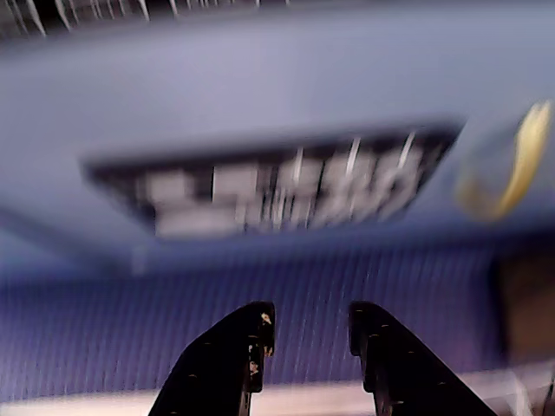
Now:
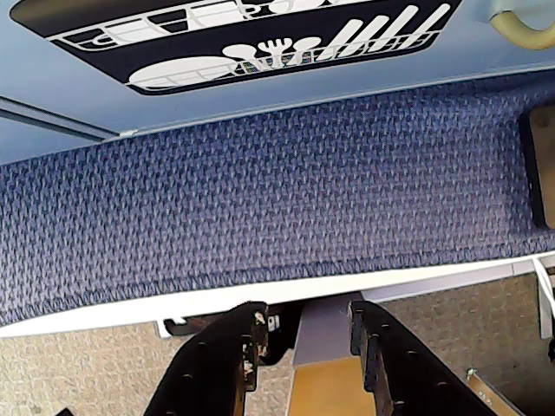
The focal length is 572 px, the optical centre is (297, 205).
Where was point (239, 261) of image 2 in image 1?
out of view
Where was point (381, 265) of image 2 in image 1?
out of view
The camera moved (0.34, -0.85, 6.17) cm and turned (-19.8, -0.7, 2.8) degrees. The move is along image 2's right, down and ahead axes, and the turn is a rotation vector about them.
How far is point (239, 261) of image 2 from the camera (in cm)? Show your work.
In image 1: out of view, so can't triangulate
Estimated depth ≈ 29.8 cm
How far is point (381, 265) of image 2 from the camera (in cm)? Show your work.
In image 1: out of view, so can't triangulate
Estimated depth ≈ 30.5 cm
